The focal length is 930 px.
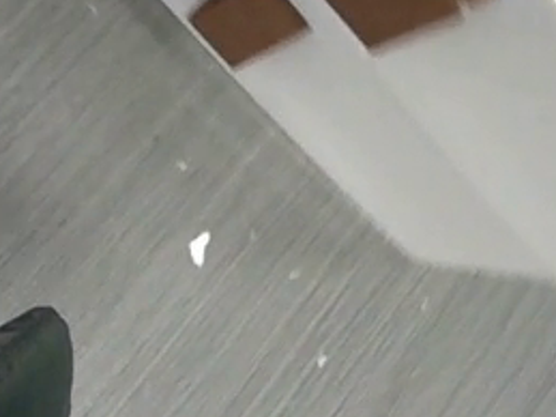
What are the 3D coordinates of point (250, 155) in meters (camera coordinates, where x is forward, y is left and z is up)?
(0.315, 0.009, 0.018)

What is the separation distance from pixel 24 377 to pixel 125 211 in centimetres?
17.0

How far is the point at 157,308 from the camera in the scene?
0.985 ft

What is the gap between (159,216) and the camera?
300mm

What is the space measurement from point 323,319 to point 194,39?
0.352 feet

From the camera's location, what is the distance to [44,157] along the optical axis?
28.1cm

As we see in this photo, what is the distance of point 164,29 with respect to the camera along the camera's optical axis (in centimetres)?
29.8

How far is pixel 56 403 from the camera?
0.466 feet

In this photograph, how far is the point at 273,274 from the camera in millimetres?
321

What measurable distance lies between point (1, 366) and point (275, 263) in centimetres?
20.7

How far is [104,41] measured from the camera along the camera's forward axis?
0.288 metres

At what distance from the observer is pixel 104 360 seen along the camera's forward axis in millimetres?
292

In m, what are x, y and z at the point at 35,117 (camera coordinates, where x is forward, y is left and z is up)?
(0.279, 0.071, 0.027)

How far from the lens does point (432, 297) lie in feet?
1.164

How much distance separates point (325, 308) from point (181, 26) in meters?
0.110

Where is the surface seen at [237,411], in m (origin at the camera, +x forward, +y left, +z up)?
(0.316, 0.013, -0.069)
